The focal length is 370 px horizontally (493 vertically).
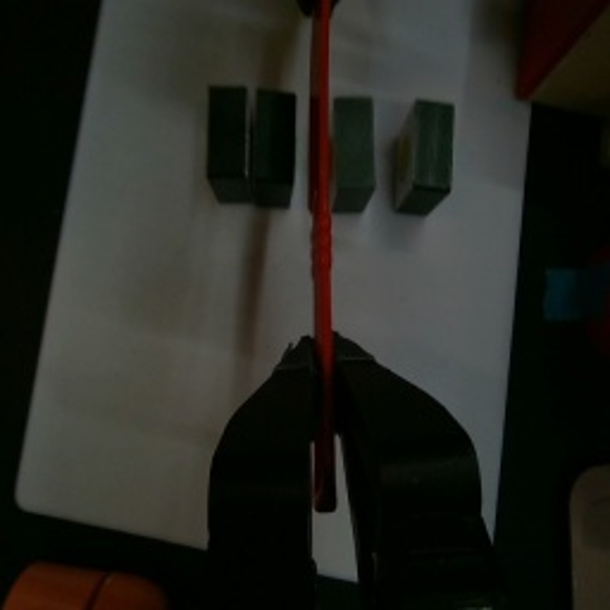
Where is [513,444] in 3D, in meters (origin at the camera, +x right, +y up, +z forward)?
(0.129, -0.065, 0.230)

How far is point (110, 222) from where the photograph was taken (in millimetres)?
233

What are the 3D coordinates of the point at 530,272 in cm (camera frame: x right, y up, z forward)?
(14.5, 1.6, 24.0)

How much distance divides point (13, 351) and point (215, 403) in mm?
125

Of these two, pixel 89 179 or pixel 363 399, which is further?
pixel 89 179

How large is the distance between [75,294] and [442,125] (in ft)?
0.753

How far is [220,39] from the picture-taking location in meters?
0.245

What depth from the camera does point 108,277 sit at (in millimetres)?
230

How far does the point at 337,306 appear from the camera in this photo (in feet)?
0.767

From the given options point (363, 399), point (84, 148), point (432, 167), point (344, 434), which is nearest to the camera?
point (363, 399)

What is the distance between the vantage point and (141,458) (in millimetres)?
222

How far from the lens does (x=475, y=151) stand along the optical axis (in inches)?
9.67

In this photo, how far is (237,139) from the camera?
0.650 ft

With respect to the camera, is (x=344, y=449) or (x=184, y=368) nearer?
(x=344, y=449)

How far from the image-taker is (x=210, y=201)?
0.236 meters

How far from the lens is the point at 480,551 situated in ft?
0.220

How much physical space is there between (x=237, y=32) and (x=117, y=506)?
0.236 meters

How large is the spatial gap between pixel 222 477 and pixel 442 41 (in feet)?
0.863

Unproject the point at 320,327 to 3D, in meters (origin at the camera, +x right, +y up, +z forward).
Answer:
(0.004, -0.005, 0.117)

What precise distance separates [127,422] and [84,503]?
1.67 inches

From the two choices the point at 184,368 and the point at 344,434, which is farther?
the point at 184,368

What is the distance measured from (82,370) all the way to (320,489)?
0.605 ft

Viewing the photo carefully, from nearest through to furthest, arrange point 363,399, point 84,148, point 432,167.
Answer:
point 363,399
point 432,167
point 84,148
